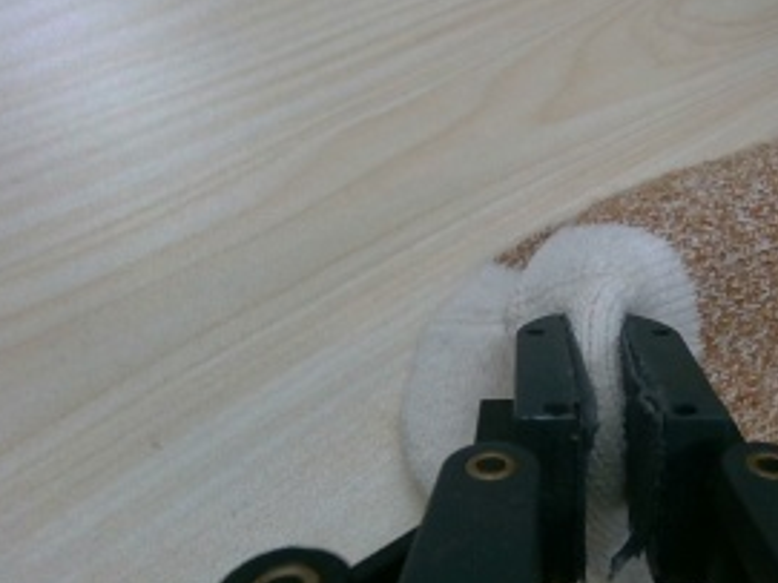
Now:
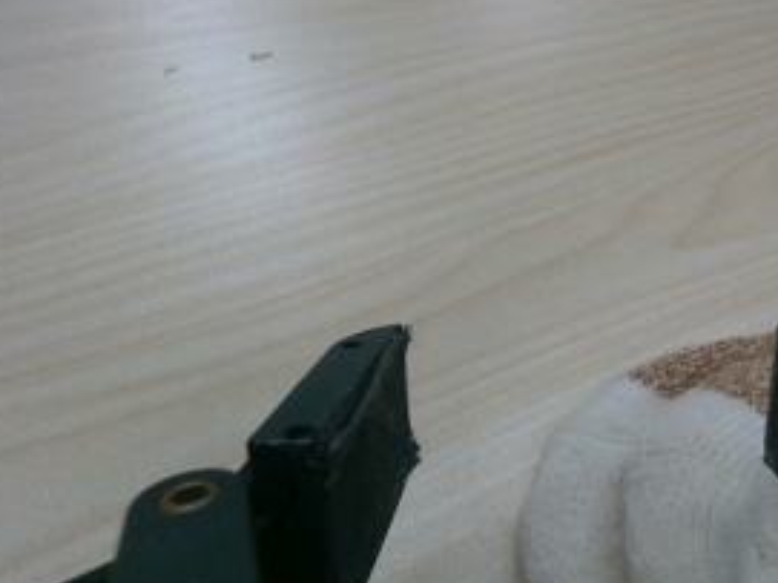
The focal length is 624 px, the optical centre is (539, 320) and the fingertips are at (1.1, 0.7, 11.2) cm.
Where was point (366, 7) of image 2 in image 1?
out of view
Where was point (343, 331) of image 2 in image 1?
[193, 250]
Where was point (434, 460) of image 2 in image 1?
[309, 366]
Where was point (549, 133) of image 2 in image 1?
[395, 11]
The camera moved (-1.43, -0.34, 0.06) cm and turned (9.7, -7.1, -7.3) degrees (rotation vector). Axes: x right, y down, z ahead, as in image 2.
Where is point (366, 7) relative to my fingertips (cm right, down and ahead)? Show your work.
Match in image 1: out of view, so can't triangulate
Estimated depth ≈ 27.5 cm
Right of the camera = (x - centre x) × depth / focal length = (366 - 539) × 27.5 / 624 = -7.6 cm
Down from the camera = (y - centre y) × depth / focal length = (7 - 320) × 27.5 / 624 = -13.8 cm
From the fingertips = (right, down, depth) - fingertips = (-7.6, -13.8, 27.5) - (1.1, 0.7, 11.2) = (-8.7, -14.5, 16.3) cm
Would the fingertips close on that exact spot? no
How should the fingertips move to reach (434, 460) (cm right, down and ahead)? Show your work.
Match in image 1: (309, 366)
Lens distortion: small
Corrected for the turn = (309, 366) rotated by (-9.7, 7.1, 7.3) degrees = (379, 446)
Parallax in x = 379 - 434 = -55 px
Pixels from centre = 379 - 539 = -160 px
Depth = (focal length × move right - pixels from centre × move ahead) / parallax = (624 × (-1.43) - (-160) × 0.06) / (-55) = (-892.32 - (-9.6)) / (-55) = -882.72 / (-55) = 16.0 cm
Right of the camera = (x - centre x) × depth / focal length = (434 - 539) × 16.0 / 624 = -2.7 cm
Down from the camera = (y - centre y) × depth / focal length = (460 - 320) × 16.0 / 624 = 3.6 cm
From the fingertips = (right, down, depth) - fingertips = (-2.7, 3.6, 16.0) - (1.1, 0.7, 11.2) = (-3.8, 2.9, 4.8) cm
Would the fingertips close on that exact spot? no
